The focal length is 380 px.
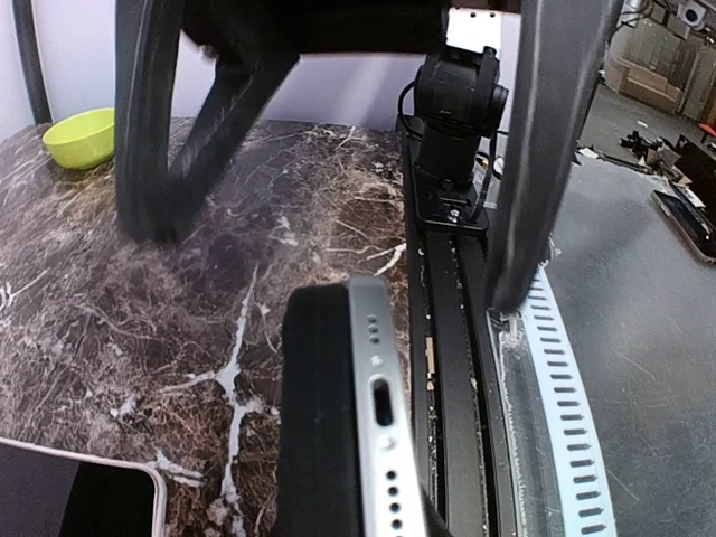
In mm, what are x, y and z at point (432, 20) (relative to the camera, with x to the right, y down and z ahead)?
(23, -68, 88)

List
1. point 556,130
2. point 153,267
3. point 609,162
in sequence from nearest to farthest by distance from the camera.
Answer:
point 556,130, point 153,267, point 609,162

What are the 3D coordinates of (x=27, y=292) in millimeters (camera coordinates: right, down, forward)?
(-271, 19, 245)

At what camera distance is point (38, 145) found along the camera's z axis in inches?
17.90

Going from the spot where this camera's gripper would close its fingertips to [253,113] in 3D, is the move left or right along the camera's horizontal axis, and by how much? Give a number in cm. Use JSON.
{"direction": "left", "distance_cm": 3.0}

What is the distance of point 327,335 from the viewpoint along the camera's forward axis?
6.7 centimetres

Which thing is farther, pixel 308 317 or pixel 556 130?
pixel 308 317

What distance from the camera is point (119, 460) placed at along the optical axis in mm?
169

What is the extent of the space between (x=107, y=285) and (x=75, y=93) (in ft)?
1.969

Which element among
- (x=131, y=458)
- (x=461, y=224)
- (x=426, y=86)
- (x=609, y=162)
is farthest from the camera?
(x=609, y=162)

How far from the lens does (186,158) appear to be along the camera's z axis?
0.083 metres

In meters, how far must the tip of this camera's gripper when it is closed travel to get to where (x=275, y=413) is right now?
0.126

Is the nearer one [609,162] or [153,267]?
[153,267]

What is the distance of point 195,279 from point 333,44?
22.1 cm

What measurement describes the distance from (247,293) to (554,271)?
0.875ft

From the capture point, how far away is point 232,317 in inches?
10.06

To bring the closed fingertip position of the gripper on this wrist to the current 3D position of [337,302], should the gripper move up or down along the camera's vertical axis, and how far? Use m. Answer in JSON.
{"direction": "up", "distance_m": 0.048}

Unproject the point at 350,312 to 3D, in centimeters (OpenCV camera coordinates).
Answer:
(0.0, 0.8, 6.8)

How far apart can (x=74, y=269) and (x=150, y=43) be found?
0.290 meters

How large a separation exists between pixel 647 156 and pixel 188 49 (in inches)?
140.20

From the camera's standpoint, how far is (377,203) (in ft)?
1.233

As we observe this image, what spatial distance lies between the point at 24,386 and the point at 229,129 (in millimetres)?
240

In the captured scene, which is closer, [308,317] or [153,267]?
[308,317]

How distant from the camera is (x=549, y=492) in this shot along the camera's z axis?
173mm

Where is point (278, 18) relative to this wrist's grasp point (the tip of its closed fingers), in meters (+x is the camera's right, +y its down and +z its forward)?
(-0.024, -0.131, 0.007)

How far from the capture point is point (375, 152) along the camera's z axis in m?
0.464

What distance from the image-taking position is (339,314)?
0.070 meters
